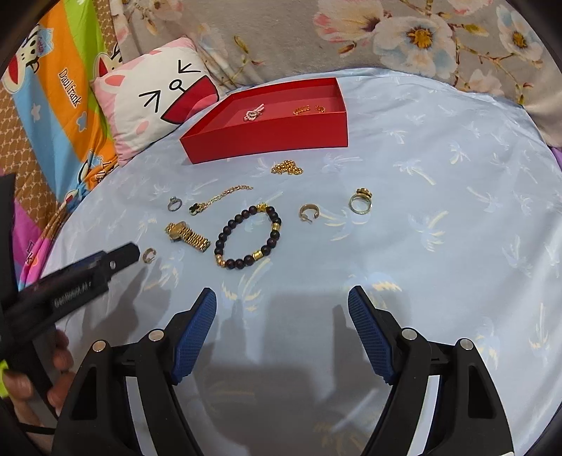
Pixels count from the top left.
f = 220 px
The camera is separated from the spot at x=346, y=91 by 0.390 metres.
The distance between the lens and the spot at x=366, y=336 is 0.087 metres.
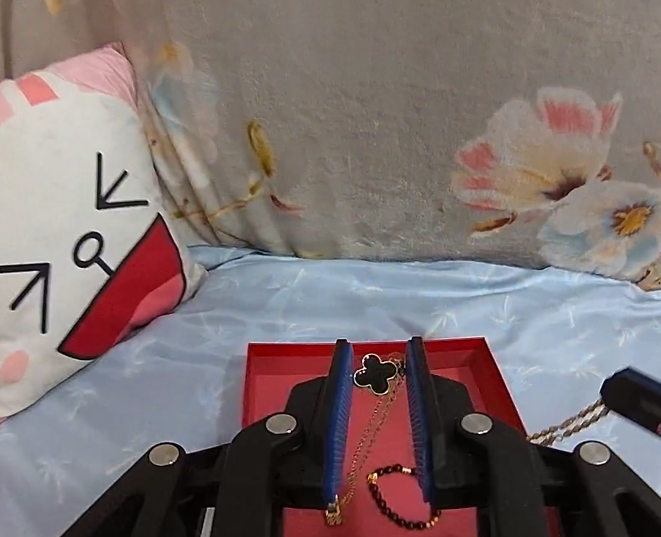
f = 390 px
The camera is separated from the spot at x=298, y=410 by 0.087 metres.
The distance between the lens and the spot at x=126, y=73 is 0.400 metres.
